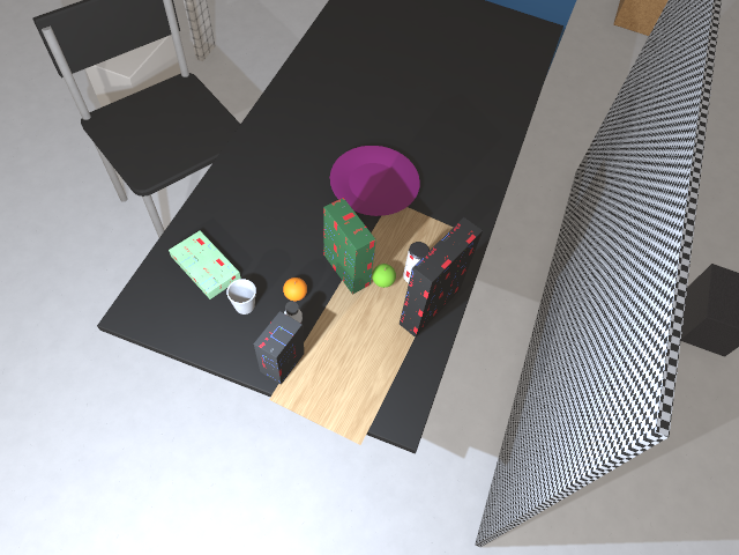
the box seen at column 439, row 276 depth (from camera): 132 cm
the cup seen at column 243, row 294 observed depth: 156 cm
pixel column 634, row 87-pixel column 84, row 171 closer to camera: pixel column 634, row 87
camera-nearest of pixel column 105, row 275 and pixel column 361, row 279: pixel column 361, row 279
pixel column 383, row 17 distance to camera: 217 cm
